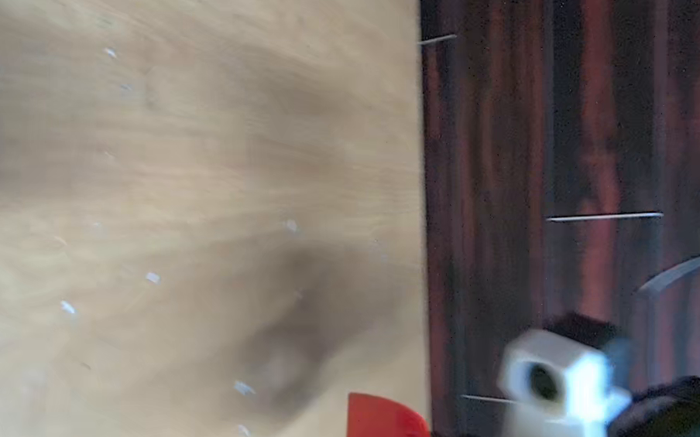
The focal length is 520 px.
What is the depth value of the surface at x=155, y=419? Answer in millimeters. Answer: roughly 223 millimeters
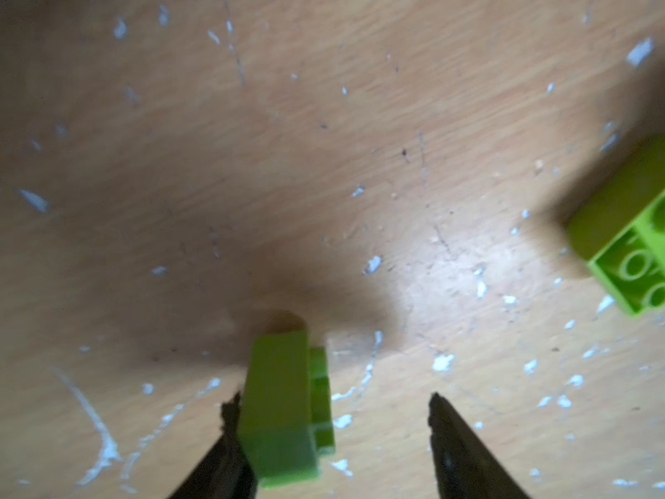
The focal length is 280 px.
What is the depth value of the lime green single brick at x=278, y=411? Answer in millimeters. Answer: roughly 74 millimeters
